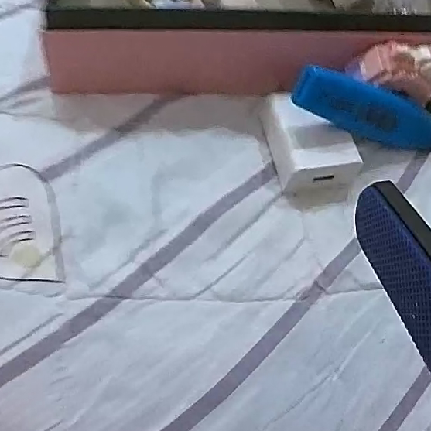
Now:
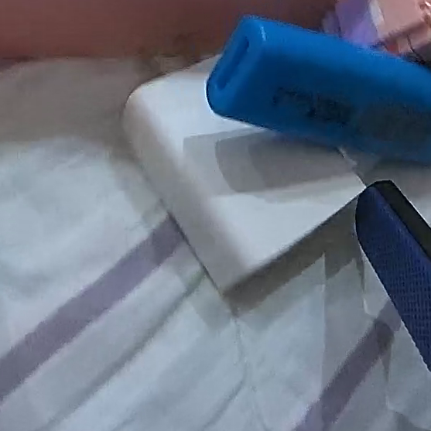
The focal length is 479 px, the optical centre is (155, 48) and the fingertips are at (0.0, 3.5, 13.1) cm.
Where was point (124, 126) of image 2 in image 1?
[248, 123]
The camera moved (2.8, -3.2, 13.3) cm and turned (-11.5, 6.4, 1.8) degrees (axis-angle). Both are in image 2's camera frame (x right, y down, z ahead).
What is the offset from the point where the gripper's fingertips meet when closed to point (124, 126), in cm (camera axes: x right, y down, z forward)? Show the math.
In image 1: (248, 123)
Lens distortion: small
Without the rotation = (248, 123) rotated by (11.5, -6.4, -1.8) degrees = (193, 24)
Disparity in y = 24 - 126 = -102 px
Pixels from centre = 24 - 48 = -24 px
Depth = (focal length * move down - pixels from centre * move ahead) / disparity = (479 * (-3.2) - (-24) * 13.3) / (-102) = (-1532.8 - (-319.2)) / (-102) = -1213.6 / (-102) = 11.9 cm
Right of the camera = (x - centre x) * depth / focal length = (124 - 155) * 11.9 / 479 = -0.8 cm
Down from the camera = (y - centre y) * depth / focal length = (126 - 48) * 11.9 / 479 = 1.9 cm
Offset = (right, down, depth) - fingertips = (-0.8, 1.9, 11.9) - (0.0, 3.5, 13.1) = (-0.8, -1.6, -1.2) cm
Between the fingers? maybe
